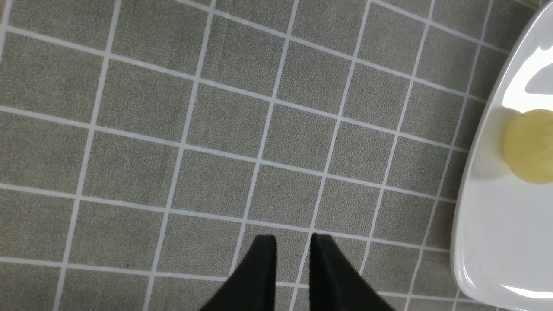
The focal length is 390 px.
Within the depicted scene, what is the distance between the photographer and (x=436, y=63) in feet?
0.926

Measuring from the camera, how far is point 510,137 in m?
0.288

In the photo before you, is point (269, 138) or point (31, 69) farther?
point (269, 138)

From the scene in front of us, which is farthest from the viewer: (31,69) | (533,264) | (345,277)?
(533,264)

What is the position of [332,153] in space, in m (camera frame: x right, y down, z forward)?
(0.037, -0.005, 0.266)

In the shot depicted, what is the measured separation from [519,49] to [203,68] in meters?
0.219

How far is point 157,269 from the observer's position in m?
0.239

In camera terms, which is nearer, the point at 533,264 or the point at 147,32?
the point at 147,32

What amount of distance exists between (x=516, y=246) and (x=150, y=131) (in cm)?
30.1

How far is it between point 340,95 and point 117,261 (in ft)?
0.569

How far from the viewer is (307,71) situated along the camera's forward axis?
0.252 metres

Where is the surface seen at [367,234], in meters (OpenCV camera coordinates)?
(0.065, 0.054, 0.285)

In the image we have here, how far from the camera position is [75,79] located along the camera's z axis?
0.688 ft

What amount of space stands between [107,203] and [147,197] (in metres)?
0.022

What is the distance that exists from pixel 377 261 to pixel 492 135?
12.7 cm

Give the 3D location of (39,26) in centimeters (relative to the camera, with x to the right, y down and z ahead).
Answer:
(-12.3, -6.9, 20.1)

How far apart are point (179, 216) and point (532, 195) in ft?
0.918

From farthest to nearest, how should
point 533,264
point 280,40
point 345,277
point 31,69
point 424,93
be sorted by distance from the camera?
point 533,264
point 424,93
point 280,40
point 31,69
point 345,277

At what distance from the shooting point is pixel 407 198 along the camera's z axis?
291mm

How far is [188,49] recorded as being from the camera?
22.6 centimetres

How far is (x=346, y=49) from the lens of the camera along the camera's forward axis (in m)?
0.259

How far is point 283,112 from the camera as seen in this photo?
25.0 cm
